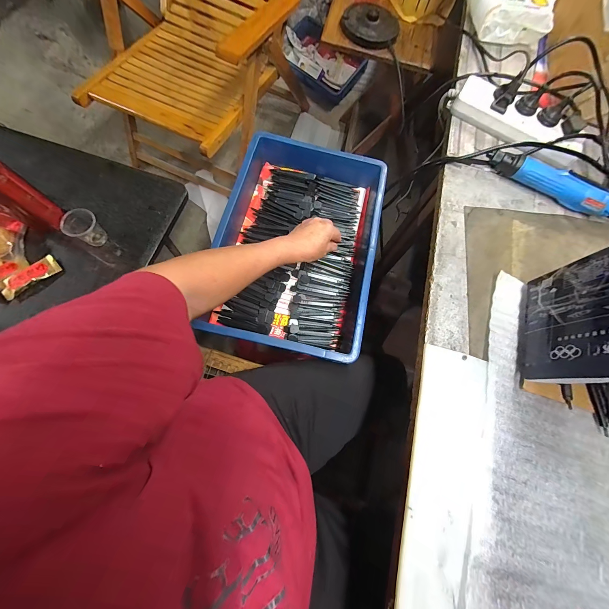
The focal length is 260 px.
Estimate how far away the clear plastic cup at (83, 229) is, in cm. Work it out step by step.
Opposite edges: (60, 220), (107, 239)
True size ~ 9.1 cm
Size in pixels = sqrt((107 - 60)**2 + (239 - 220)**2) = 51 px
Depth = focal length * true size / size in pixels = 260 * 9.1 / 51 = 46.4 cm
